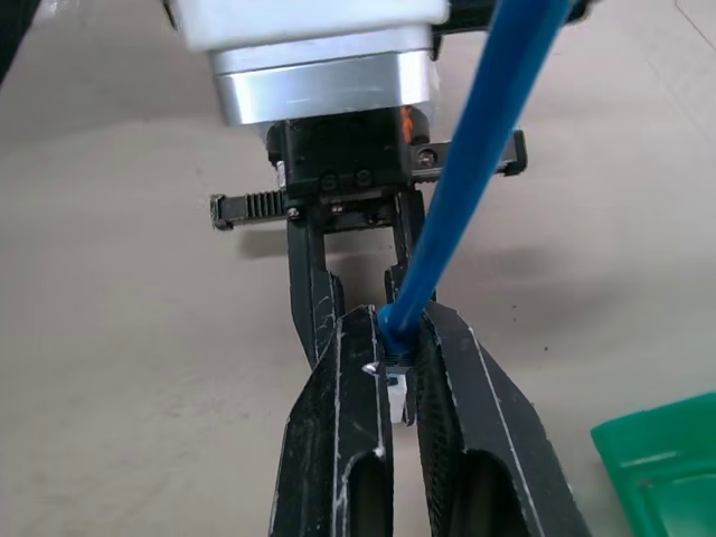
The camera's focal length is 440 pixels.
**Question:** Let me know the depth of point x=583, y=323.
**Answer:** 0.158 m from the camera.

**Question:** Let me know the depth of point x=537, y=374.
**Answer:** 0.149 m from the camera.

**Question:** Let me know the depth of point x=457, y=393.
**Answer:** 0.065 m from the camera.

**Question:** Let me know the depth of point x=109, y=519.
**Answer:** 0.129 m from the camera.

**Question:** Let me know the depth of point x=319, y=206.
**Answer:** 0.141 m from the camera.

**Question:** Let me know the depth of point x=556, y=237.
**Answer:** 0.175 m from the camera.

